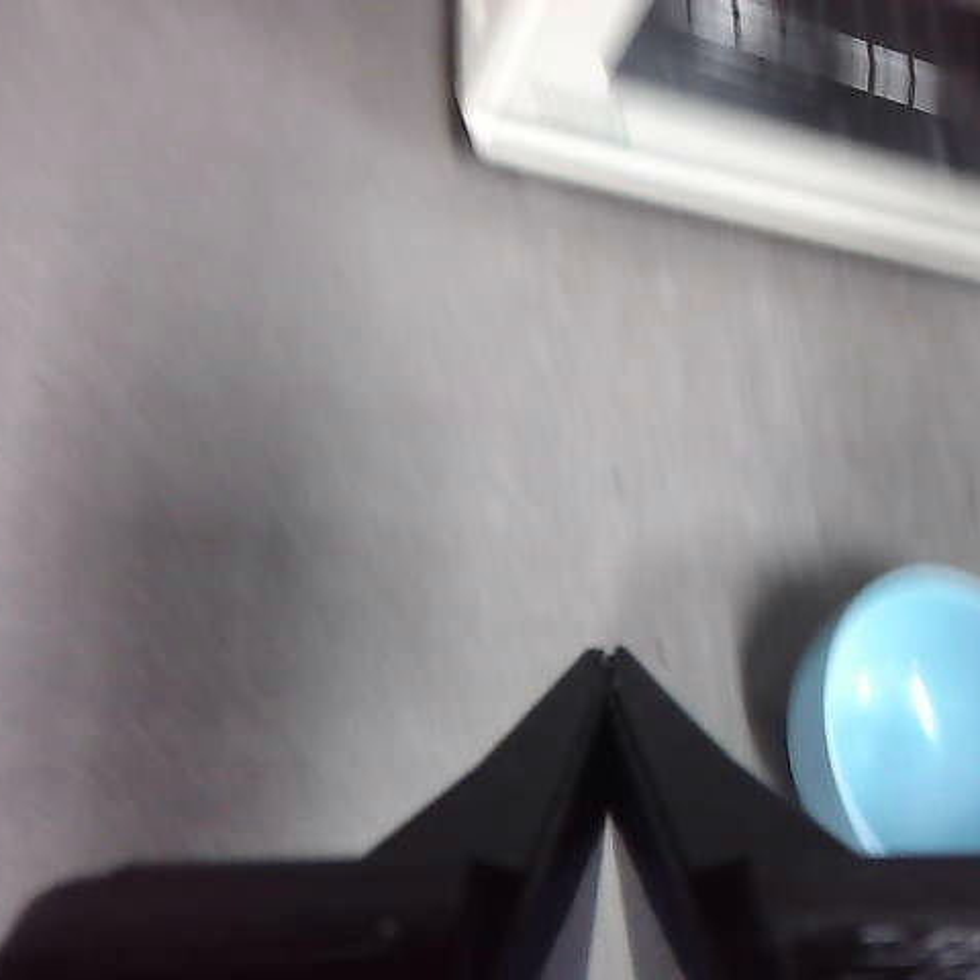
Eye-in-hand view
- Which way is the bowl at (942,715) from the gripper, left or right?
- The answer is right.
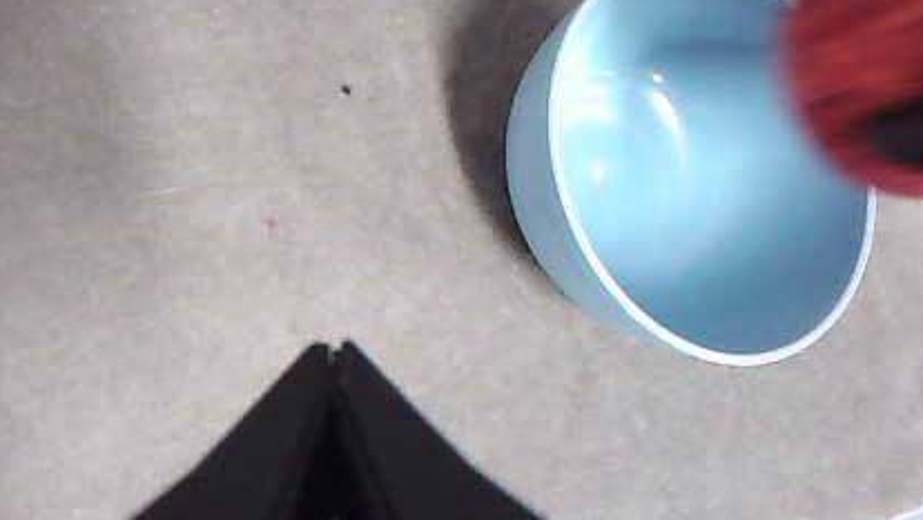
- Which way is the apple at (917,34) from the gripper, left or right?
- The answer is right.
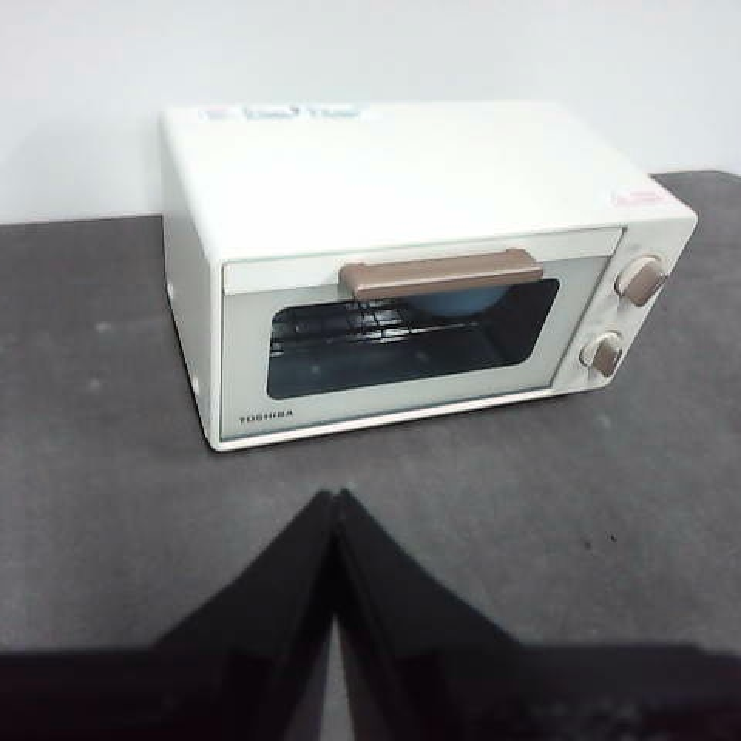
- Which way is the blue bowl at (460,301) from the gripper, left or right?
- The answer is right.
